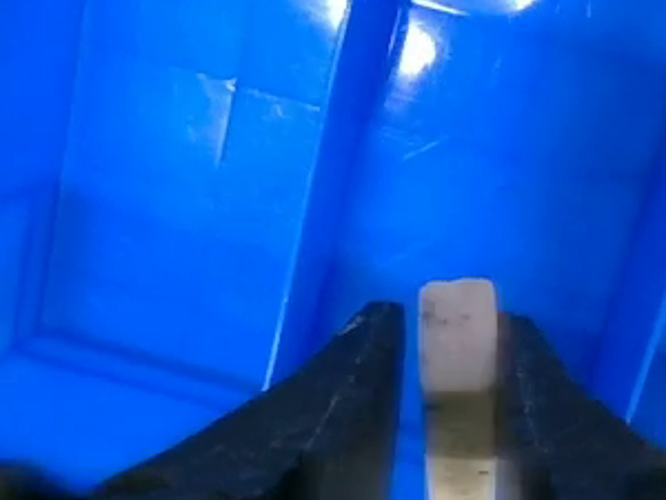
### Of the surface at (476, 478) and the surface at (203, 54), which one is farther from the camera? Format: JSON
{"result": "surface at (203, 54)"}

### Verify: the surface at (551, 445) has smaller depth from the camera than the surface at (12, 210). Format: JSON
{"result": true}

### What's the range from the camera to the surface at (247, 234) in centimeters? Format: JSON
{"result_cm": 25.6}

